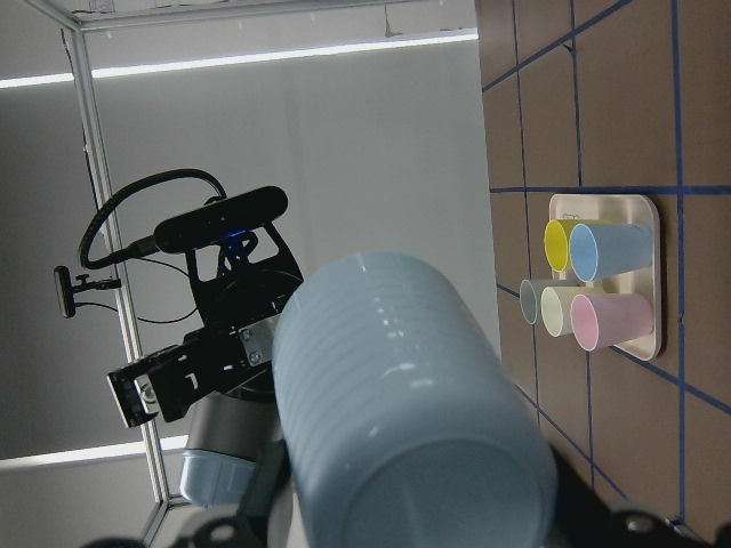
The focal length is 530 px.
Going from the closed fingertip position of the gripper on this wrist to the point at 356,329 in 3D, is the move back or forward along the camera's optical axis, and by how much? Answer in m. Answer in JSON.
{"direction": "back", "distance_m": 0.027}

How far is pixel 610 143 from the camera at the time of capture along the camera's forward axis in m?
0.74

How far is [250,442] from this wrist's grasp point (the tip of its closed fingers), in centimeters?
27.1

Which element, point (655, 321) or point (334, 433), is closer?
point (334, 433)

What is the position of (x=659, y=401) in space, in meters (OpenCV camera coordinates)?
(0.389, 0.170, 0.706)

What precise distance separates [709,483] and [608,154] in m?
0.44

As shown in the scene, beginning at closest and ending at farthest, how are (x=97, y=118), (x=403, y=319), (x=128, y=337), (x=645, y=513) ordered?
(x=645, y=513) < (x=403, y=319) < (x=97, y=118) < (x=128, y=337)

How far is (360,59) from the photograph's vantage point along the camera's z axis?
2168 mm

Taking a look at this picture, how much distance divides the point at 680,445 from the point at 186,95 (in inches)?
83.22

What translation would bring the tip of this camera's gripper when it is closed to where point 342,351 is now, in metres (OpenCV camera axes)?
(-0.018, -0.039, -0.031)

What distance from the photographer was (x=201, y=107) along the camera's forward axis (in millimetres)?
2187

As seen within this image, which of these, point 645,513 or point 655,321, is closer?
point 645,513

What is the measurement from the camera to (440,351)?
121 mm

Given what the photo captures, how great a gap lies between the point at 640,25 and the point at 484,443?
2.318 ft

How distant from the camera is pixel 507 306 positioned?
128.9 centimetres

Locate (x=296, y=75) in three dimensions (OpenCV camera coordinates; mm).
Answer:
(-292, -811, 2173)

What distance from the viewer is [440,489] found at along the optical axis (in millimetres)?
108

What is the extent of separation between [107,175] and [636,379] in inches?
46.43

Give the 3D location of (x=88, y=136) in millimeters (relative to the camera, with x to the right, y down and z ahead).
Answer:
(-645, -318, 1224)

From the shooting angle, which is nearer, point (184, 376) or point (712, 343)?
point (184, 376)

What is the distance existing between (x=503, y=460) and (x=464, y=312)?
53 mm

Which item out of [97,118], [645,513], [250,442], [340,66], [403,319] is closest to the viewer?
[645,513]

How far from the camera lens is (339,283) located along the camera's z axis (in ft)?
0.51

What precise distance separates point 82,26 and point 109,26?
5.6cm

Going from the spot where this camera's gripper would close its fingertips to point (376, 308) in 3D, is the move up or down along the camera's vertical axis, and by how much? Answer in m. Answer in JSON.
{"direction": "up", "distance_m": 0.049}

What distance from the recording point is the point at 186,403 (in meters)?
0.26

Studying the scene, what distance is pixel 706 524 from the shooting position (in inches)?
25.09
